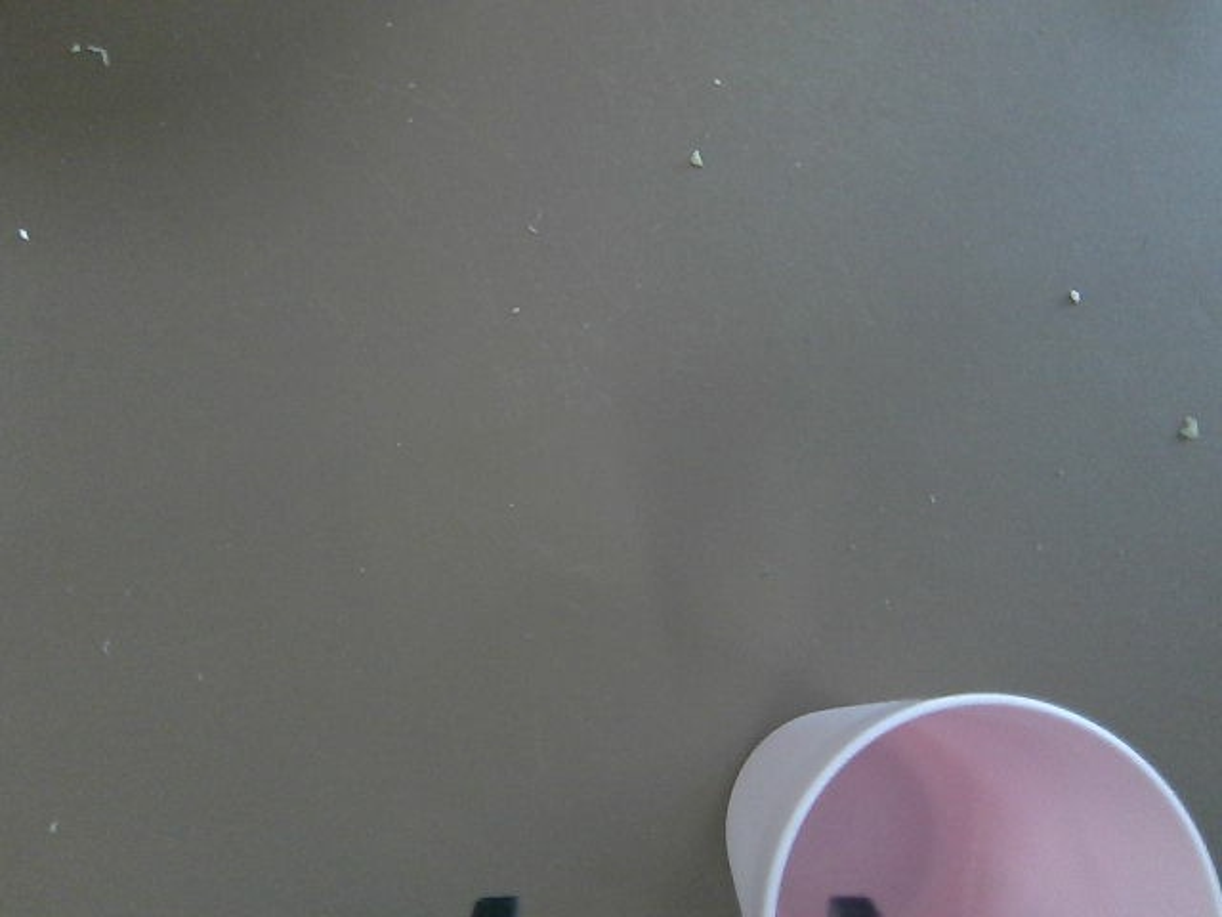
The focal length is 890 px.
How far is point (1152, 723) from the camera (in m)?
0.23
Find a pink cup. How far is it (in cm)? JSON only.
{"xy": [969, 803], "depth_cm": 20.7}
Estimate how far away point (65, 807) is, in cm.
20.7
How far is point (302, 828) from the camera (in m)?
0.21
